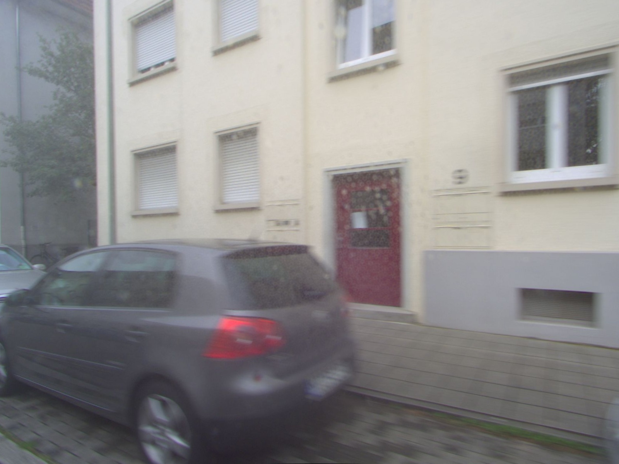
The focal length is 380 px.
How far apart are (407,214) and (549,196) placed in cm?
187

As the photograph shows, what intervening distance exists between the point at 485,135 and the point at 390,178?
5.02 ft

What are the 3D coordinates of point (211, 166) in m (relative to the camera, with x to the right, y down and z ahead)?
(-2.03, -1.31, 7.92)

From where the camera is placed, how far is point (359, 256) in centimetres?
642

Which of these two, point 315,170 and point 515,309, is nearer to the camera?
point 515,309

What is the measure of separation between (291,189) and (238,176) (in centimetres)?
148

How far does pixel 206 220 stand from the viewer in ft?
26.3

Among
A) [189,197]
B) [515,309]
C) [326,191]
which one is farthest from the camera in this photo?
[189,197]

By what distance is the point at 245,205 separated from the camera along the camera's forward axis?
7.30 m

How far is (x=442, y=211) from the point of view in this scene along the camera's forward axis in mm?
5382

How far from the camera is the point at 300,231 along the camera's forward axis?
22.0 ft

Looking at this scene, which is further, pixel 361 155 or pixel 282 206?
pixel 282 206

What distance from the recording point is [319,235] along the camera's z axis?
6631 mm

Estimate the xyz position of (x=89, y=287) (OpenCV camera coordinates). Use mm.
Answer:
(-1688, 408, 2932)

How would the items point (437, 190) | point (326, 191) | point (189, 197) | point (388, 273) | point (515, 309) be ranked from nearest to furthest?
point (515, 309)
point (437, 190)
point (388, 273)
point (326, 191)
point (189, 197)

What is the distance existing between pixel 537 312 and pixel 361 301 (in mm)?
2574

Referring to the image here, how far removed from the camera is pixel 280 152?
22.8 ft

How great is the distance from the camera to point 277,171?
22.9ft

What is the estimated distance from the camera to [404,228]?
5782 mm

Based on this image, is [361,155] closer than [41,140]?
Yes

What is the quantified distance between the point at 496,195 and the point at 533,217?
515mm

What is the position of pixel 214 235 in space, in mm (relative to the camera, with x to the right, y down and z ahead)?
(-1974, 69, 7884)

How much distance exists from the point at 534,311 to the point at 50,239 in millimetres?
16773
